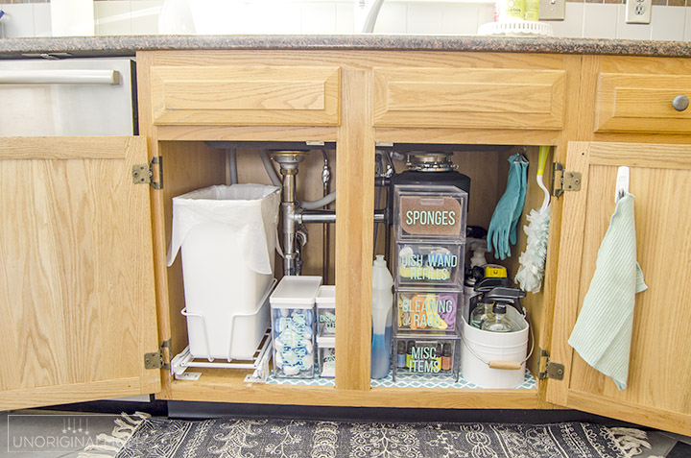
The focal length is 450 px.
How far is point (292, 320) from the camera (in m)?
1.156
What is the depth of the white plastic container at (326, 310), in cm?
118.9
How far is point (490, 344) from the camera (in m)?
1.130
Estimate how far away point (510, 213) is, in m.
1.237
